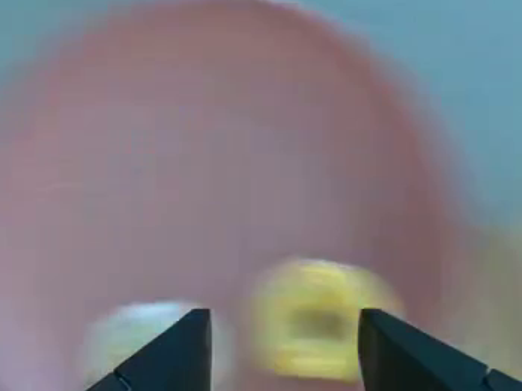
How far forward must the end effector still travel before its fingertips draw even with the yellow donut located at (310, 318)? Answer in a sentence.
The gripper's remaining advance to be level with the yellow donut located at (310, 318) is 7.6cm.

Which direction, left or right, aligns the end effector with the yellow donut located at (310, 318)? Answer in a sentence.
To bring the tool in line with the yellow donut located at (310, 318), nudge it right.

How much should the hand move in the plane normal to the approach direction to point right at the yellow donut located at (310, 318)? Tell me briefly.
It's 1.4cm to the right and 3.5cm down.

